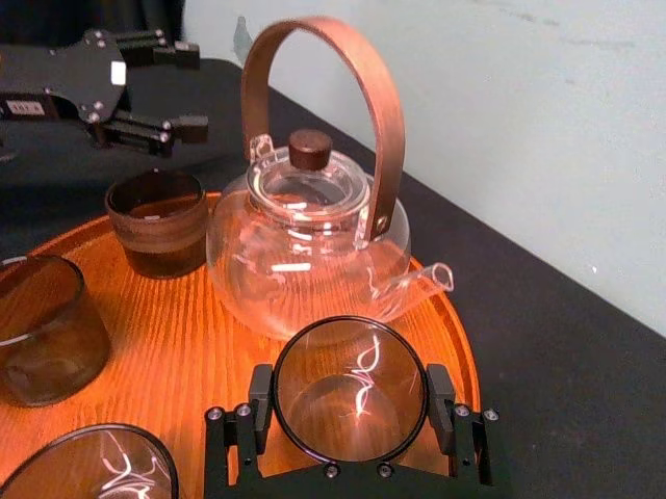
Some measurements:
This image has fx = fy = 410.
**Question:** Looking at this photo, would you say the round wooden tray at (176, 312) is nearer to the camera than the surface at (285, 295)?
**Answer:** No.

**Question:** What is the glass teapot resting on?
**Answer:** A round wooden tray

**Question:** camera to the surface at (343, 480) longer than camera to the surface at (163, 17)?
**Answer:** No.

**Question:** Hey, which is nearer the camera, the surface at (121, 206) or the surface at (421, 247)? Tell me briefly.
**Answer:** the surface at (121, 206)

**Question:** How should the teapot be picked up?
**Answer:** Lift it gently by the arched handle on top and keep it level, because the glass body could break.

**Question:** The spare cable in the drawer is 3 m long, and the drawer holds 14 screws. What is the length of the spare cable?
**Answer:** The spare cable is 3 m long.

**Question:** Can you see whether the surface at (84, 412) or the surface at (111, 82) is farther from the camera? Tell me briefly.
**Answer:** My answer is the surface at (111, 82).

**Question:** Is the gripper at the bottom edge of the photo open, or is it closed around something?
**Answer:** The gripper's jaws are closed around a clear cup.

